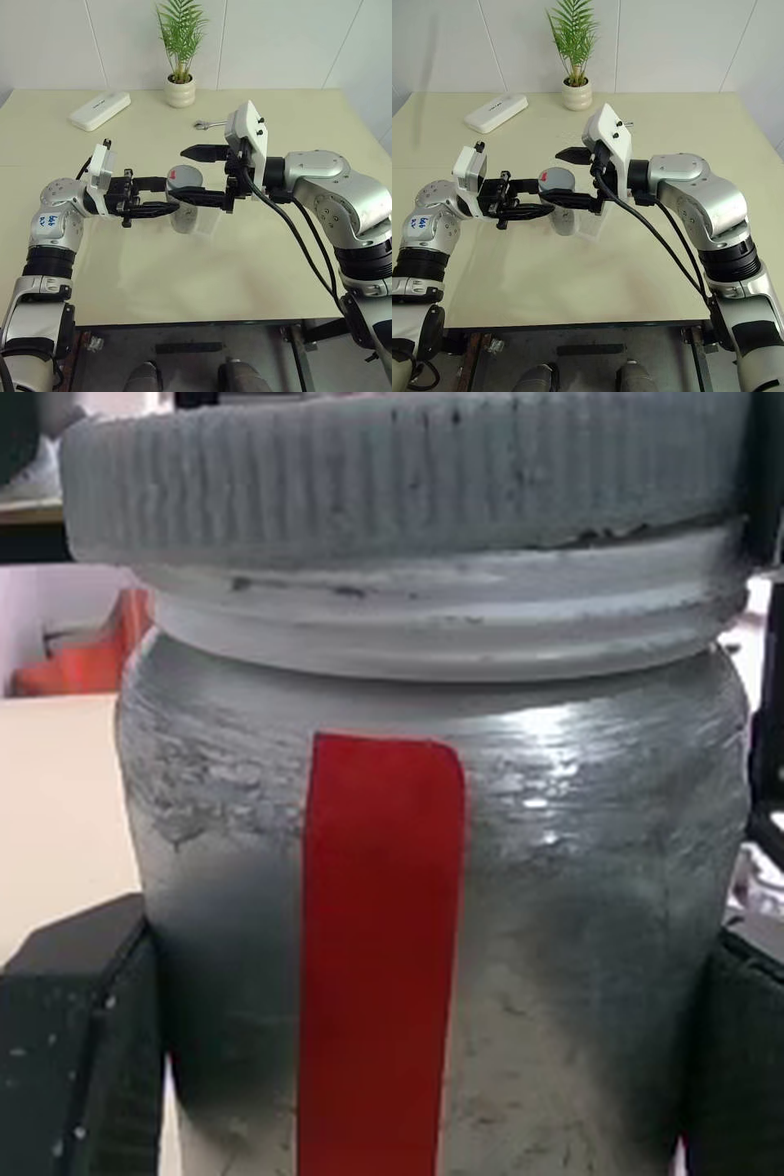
Please report the distance between the lens and the point at (x=196, y=528). A rough figure will do.
3 inches

What's the range from the camera to the point at (x=495, y=700)? A rough figure will do.
3 inches

Estimate the distance from the camera to the jar seen at (x=426, y=1148). A rough figure will do.
3 inches

Estimate depth: the point at (x=139, y=1025). A rough figure will do.
3 inches

I want to know how far the point at (x=163, y=555) is from the camera. A rough figure will do.
3 inches

